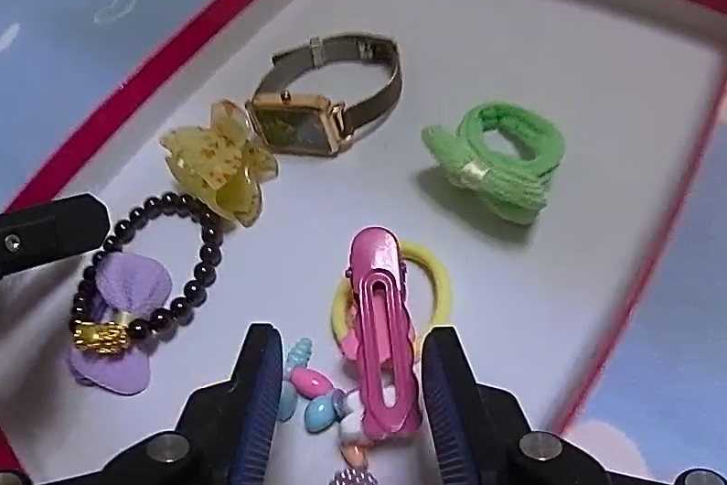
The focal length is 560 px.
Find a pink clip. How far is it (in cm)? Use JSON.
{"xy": [376, 268], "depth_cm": 15.9}
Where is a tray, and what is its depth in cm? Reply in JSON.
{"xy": [619, 45], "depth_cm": 19.7}
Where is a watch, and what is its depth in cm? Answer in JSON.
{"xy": [294, 123], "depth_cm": 20.6}
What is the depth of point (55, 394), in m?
0.184
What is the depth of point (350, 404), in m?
0.148
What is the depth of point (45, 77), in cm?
33.7
